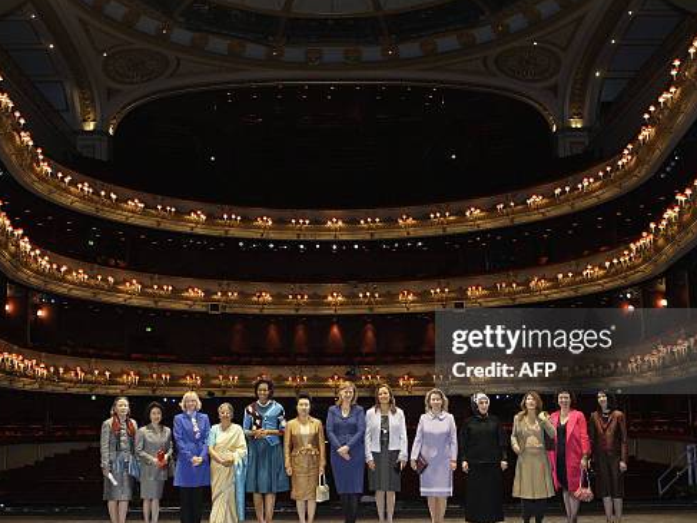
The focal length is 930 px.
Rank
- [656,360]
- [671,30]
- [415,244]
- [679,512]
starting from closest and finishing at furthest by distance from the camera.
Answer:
[679,512] → [656,360] → [671,30] → [415,244]

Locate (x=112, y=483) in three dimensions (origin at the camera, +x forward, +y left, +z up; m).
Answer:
(12.44, 3.14, -2.95)

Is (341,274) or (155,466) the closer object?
(155,466)

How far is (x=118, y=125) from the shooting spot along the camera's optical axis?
42.7 meters

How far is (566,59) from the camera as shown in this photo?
39.7 m

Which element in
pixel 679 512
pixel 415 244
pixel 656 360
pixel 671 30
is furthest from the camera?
pixel 415 244

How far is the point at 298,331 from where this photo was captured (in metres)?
42.0

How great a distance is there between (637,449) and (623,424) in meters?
20.2

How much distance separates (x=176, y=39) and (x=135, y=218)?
26.7 feet

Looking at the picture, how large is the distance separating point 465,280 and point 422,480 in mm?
28444

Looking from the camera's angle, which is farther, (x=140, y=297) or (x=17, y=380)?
(x=140, y=297)

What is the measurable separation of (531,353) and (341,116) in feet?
48.4

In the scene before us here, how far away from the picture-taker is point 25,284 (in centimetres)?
3312

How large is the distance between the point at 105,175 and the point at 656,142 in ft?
71.4

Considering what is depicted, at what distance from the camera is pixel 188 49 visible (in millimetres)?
40352

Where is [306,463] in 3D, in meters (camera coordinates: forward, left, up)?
(12.74, 0.57, -2.75)

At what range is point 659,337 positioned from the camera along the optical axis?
96.6 ft

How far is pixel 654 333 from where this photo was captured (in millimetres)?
31765

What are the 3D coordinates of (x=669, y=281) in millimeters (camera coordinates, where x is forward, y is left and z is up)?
(32582, -11276, -704)

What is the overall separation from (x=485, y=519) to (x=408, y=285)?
1169 inches

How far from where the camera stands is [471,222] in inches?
1598

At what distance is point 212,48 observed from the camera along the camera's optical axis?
134 feet

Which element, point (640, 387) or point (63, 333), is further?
point (63, 333)
